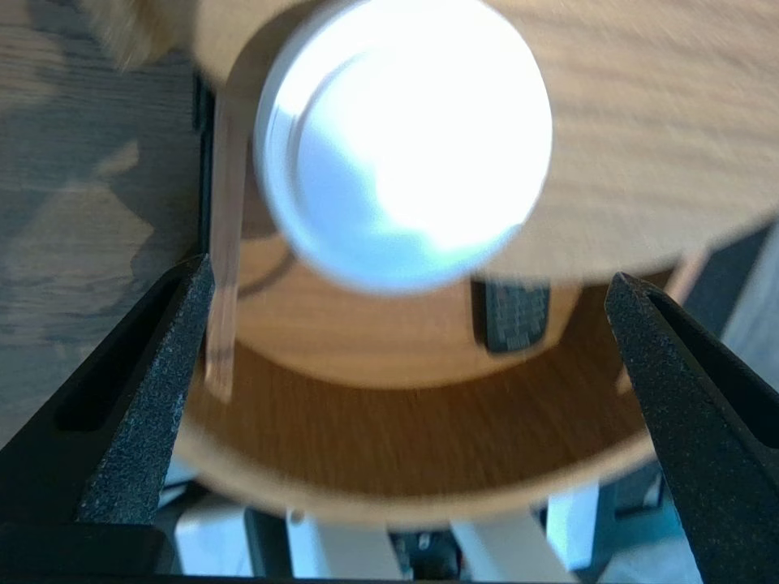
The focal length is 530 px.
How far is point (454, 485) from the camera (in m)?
0.32
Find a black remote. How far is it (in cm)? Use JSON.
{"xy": [512, 302], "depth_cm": 35.2}
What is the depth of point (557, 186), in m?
0.21
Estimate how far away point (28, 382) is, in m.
0.84
